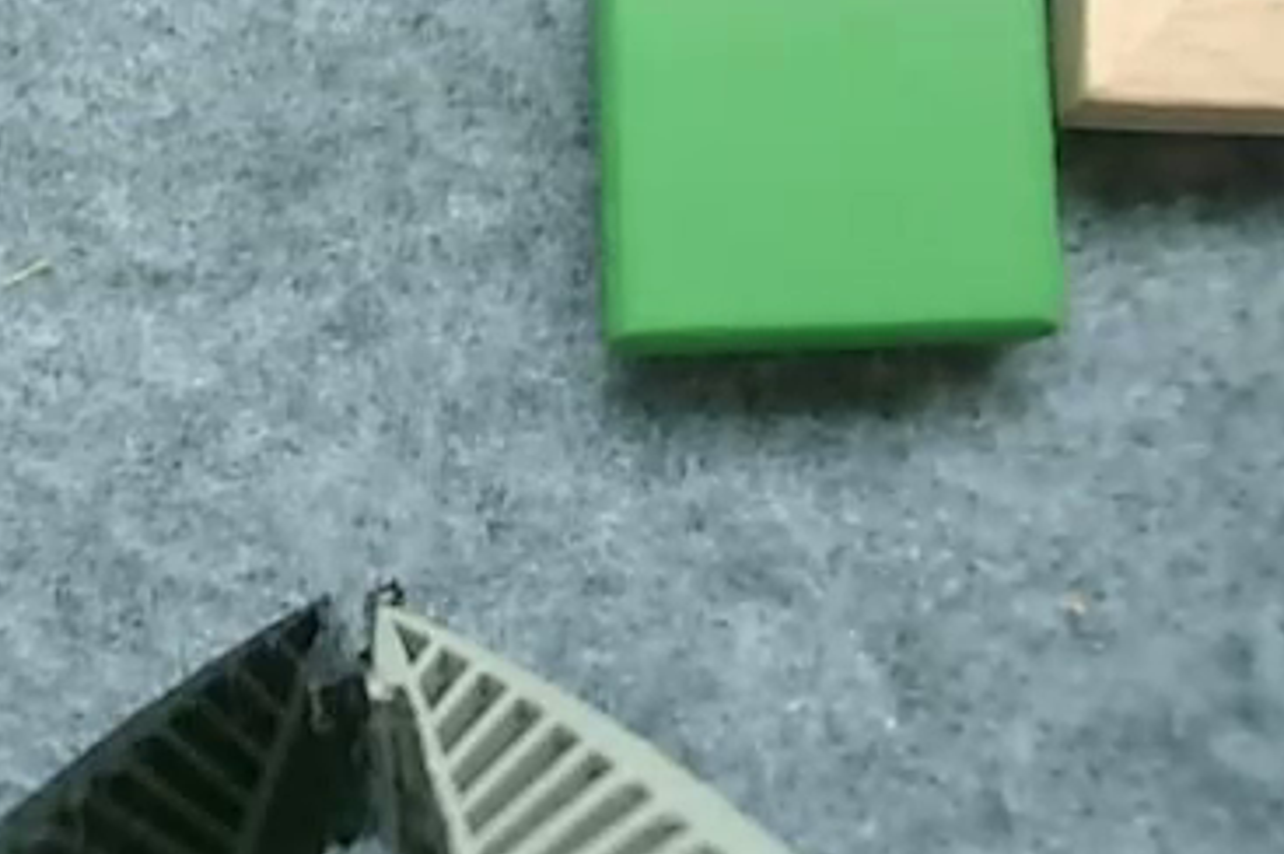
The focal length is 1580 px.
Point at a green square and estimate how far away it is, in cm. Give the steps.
Position in the image: (823, 110)
Edges: (602, 137), (1046, 119)
Size in the image = sqrt((1046 - 602)^2 + (137 - 119)^2) = 444 px
Actual size: about 3.4 cm
Depth = focal length * actual size / size in the image = 1580 * 3.4 / 444 = 12.1 cm
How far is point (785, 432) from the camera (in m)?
0.133
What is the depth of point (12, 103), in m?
0.139
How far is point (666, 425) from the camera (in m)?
0.134
